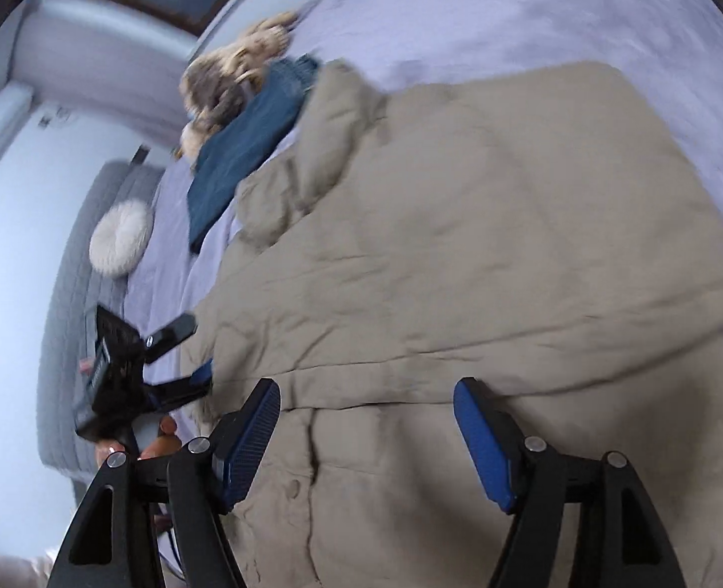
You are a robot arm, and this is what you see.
Operator: depth from camera for the point at [203, 539]
(in centimetres) Round it.
Robot: around 4 centimetres
Operator: how far between the point at [524, 419] and the point at [463, 96]
(in centimetres) Round it.
Robot: around 20 centimetres
Operator: Is there a round white cushion in view? Write 1 for yes and 0 for no.
Robot: 1
Operator: Give me the depth of the jacket located at [499, 213]. (in centimetres) Round it.
Robot: around 13 centimetres
